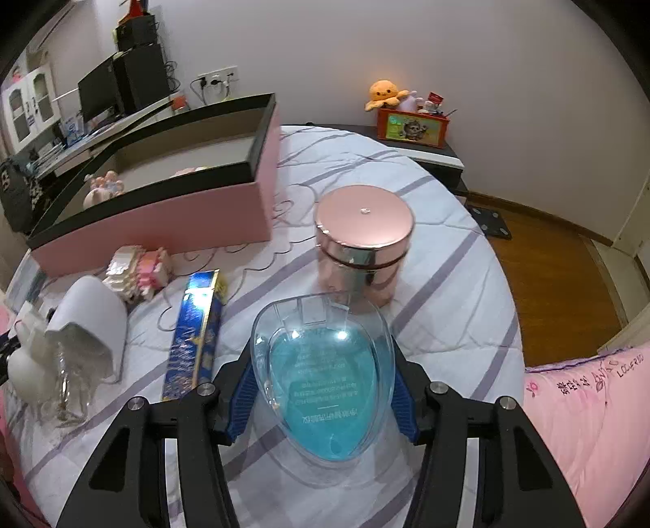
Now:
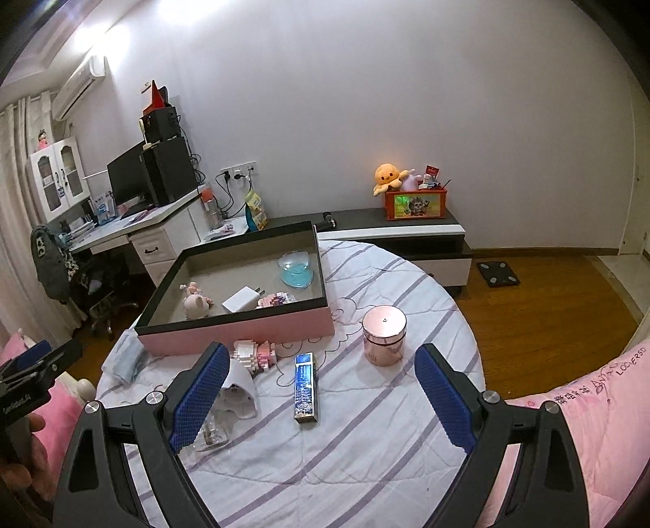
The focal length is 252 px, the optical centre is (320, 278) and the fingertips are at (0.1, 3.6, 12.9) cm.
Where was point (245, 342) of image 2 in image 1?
[126, 250]
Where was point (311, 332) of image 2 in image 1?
[231, 233]
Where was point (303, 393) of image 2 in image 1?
[182, 354]
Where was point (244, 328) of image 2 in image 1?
[131, 224]
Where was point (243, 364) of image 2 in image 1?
[113, 286]
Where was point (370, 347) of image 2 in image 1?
[329, 270]
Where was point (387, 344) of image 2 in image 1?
[367, 267]
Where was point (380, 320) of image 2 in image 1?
[355, 210]
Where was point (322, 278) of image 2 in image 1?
[262, 148]
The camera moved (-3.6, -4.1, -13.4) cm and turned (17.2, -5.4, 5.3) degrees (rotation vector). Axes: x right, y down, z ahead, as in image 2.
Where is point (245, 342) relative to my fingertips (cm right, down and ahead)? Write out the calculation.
In image 1: (126, 250)
Lens distortion: too large to triangulate
Depth by eye ≈ 28.3 cm
Right of the camera ≈ -8.8 cm
Down from the camera ≈ 7.6 cm
Offset = (right, down, depth) − fingertips = (-8.8, 7.6, 28.3) − (0.1, 3.6, 12.9) = (-8.9, 4.0, 15.4) cm
Would closing now pinch that exact spot? no
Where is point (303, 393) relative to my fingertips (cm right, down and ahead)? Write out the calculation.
In image 1: (182, 354)
Lens distortion: too large to triangulate
Depth by eye ≈ 22.7 cm
Right of the camera ≈ -1.6 cm
Down from the camera ≈ 11.2 cm
Offset = (right, down, depth) − fingertips = (-1.6, 11.2, 22.7) − (0.1, 3.6, 12.9) = (-1.7, 7.6, 9.8) cm
Would closing now pinch that exact spot? no
